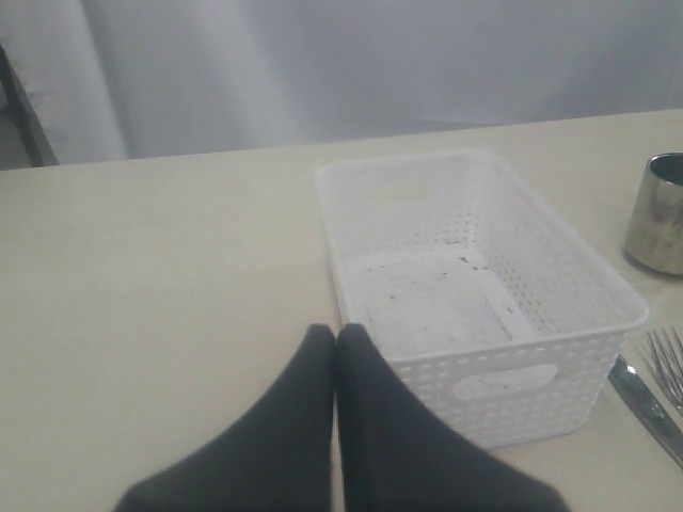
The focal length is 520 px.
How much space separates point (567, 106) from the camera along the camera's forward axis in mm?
994

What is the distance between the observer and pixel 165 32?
823 mm

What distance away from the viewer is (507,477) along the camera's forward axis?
0.06m

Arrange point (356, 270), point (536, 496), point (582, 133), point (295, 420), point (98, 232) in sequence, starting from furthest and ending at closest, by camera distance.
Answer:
point (582, 133) > point (98, 232) > point (356, 270) > point (295, 420) > point (536, 496)

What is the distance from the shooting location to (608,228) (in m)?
0.48

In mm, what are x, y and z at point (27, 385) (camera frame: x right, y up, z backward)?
(-209, -102, -356)

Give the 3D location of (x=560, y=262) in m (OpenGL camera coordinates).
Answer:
(0.138, -0.019, -0.329)

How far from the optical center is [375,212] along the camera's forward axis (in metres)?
0.44

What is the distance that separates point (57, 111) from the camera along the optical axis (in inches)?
33.54

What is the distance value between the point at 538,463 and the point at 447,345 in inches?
3.74

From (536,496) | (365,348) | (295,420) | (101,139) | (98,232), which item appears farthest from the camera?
(101,139)

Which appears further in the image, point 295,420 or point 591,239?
point 591,239

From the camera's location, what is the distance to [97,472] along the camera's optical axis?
0.982 ft

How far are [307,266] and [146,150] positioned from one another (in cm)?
58.3

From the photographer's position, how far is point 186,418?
1.071ft

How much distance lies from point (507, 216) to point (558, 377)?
156 mm

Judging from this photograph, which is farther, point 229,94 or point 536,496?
point 229,94

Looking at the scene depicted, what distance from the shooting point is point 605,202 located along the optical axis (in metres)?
0.53

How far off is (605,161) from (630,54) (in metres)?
0.47

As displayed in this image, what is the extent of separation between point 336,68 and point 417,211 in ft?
1.76

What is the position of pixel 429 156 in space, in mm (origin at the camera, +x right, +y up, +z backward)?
(73, 62, -423)

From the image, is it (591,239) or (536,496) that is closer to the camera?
(536,496)

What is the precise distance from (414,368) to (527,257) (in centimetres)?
16.8
